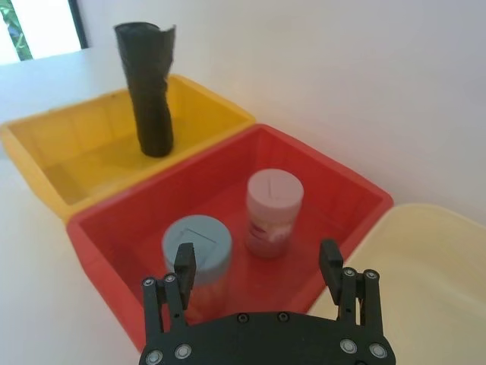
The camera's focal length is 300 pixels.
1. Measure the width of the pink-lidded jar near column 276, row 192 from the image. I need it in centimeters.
The pink-lidded jar near column 276, row 192 measures 4.4 centimeters across.
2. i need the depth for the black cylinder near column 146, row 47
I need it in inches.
The camera is separated from the black cylinder near column 146, row 47 by 12.3 inches.
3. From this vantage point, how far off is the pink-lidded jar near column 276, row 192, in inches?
Along the camera's viewing axis, the pink-lidded jar near column 276, row 192 is 10.5 inches out.
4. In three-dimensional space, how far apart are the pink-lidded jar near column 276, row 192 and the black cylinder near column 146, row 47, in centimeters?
A straight line from the pink-lidded jar near column 276, row 192 to the black cylinder near column 146, row 47 would be 20.5 centimeters long.
